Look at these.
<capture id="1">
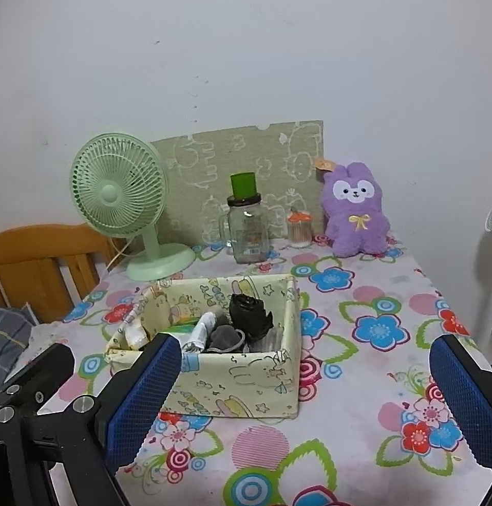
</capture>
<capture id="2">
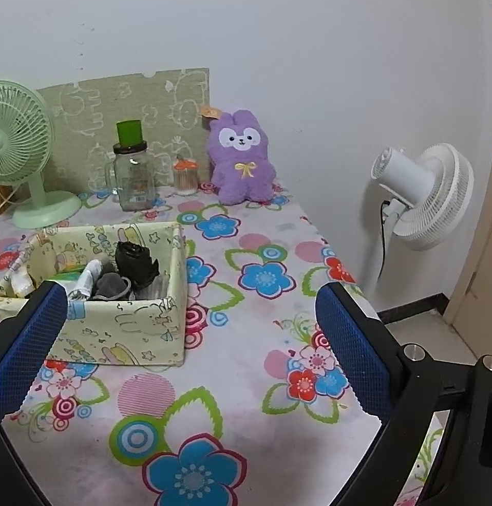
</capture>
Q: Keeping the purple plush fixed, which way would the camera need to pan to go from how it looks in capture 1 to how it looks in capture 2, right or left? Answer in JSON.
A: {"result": "right"}
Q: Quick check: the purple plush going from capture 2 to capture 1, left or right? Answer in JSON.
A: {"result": "right"}
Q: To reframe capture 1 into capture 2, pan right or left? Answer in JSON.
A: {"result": "right"}
